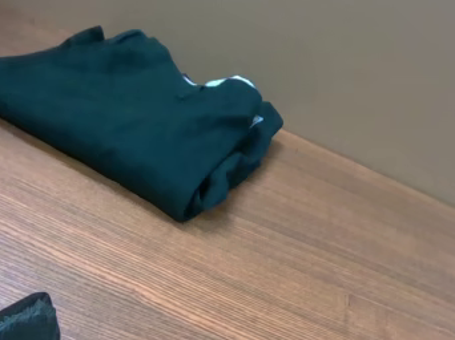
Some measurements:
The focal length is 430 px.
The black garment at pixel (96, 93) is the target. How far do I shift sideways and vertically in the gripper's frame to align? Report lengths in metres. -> 0.174 meters left, then 0.056 meters down
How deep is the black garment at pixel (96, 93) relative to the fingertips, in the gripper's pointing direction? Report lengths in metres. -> 0.348 meters
